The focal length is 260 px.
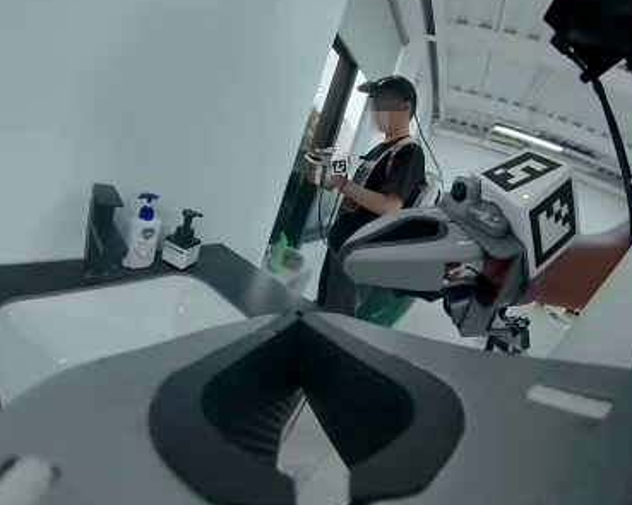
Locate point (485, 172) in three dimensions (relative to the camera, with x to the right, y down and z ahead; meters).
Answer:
(0.156, -0.066, 0.206)

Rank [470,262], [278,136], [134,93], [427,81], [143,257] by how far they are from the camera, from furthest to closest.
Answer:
[427,81] > [278,136] > [143,257] > [134,93] > [470,262]

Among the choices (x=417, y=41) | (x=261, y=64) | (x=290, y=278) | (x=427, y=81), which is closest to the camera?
(x=261, y=64)

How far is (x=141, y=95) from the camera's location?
381 millimetres

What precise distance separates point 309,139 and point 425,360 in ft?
5.431

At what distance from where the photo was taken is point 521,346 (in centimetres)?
216.4

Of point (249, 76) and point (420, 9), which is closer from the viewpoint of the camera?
point (249, 76)

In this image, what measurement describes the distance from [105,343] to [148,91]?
1.647 ft

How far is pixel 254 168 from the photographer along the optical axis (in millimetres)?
780

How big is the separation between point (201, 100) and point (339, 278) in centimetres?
91.4

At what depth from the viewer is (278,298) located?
0.639 meters

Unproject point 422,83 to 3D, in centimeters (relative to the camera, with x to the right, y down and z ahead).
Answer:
(136.8, -203.4, 263.6)

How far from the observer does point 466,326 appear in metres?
0.226

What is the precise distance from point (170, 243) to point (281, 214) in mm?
1193

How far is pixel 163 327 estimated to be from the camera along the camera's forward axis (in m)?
0.503

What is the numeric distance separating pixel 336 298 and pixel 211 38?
1.108 meters

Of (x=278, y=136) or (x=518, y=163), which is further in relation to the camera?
(x=278, y=136)

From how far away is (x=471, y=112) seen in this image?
333.0cm

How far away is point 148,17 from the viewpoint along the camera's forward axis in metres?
0.297

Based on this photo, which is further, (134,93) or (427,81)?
(427,81)

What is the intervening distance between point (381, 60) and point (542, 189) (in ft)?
7.156

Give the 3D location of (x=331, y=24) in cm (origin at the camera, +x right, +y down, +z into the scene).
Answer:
(7.0, -83.6, 72.4)

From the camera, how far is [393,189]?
0.999m
